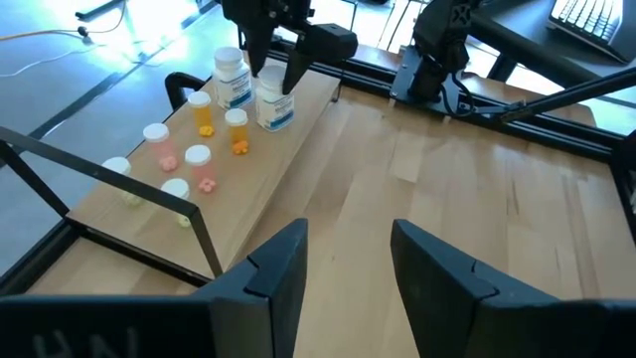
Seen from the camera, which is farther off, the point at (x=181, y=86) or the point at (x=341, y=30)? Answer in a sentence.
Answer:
The point at (x=181, y=86) is more distant.
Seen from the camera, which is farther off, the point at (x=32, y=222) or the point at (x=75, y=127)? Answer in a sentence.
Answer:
The point at (x=75, y=127) is more distant.
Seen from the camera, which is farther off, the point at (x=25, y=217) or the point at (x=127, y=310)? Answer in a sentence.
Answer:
The point at (x=25, y=217) is more distant.
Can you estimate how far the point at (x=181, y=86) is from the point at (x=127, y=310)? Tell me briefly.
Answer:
Around 23.3 inches.
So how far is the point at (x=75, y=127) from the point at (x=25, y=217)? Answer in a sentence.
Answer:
I'd say 25.0 inches.
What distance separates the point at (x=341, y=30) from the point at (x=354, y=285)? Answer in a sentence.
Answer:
I get 11.9 inches.
